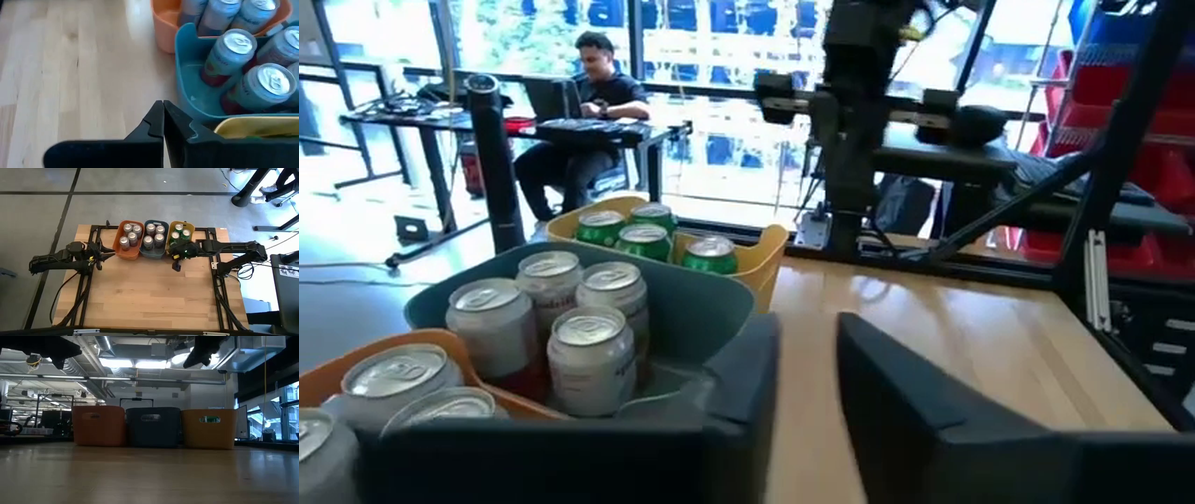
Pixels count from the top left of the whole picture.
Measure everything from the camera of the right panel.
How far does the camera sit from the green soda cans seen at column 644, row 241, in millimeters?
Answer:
About 505 mm.
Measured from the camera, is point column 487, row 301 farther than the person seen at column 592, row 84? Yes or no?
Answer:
no
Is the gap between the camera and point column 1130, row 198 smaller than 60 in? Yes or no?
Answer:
yes
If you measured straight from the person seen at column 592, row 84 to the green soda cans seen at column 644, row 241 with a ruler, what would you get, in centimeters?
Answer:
It's about 253.4 cm.
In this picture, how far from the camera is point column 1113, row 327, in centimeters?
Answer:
Depth: 71.7 cm.
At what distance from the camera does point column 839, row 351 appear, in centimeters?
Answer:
Around 9.9 cm.
